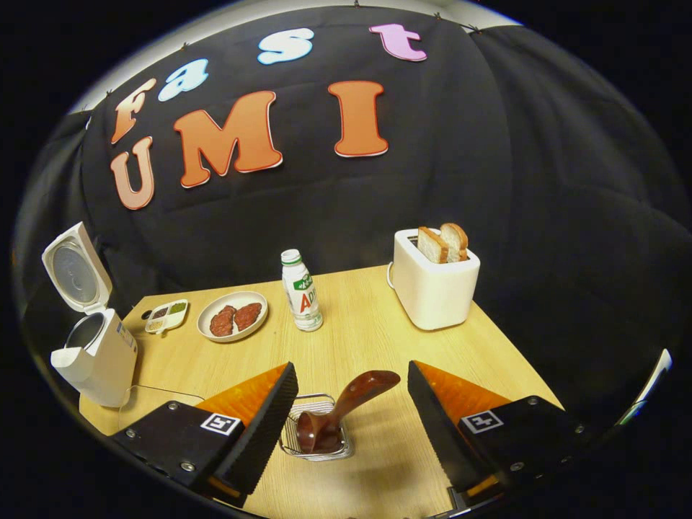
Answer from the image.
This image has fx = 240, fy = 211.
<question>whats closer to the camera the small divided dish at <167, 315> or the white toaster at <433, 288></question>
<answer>white toaster</answer>
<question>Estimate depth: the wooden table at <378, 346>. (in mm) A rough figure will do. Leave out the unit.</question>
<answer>400</answer>
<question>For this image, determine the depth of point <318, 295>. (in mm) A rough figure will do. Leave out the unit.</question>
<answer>605</answer>
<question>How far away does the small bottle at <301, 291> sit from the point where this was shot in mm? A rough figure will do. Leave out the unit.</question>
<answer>423</answer>
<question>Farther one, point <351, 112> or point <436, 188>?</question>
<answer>point <436, 188></answer>
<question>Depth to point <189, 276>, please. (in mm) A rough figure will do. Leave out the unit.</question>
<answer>729</answer>
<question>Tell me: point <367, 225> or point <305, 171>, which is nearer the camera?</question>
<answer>point <305, 171></answer>
